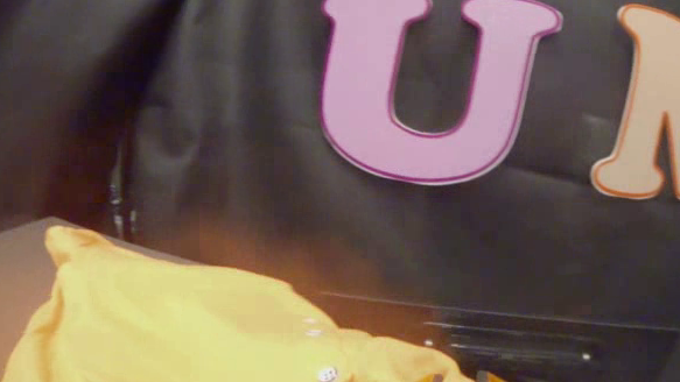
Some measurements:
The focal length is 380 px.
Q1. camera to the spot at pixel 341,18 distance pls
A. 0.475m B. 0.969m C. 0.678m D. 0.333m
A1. A.

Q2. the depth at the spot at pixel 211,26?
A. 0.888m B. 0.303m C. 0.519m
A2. C.

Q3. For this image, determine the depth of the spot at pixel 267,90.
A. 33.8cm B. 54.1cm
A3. B.

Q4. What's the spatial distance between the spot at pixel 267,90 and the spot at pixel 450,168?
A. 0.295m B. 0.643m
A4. A.

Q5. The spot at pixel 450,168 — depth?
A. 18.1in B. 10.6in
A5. A.

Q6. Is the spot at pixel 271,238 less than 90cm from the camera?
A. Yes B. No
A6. A.

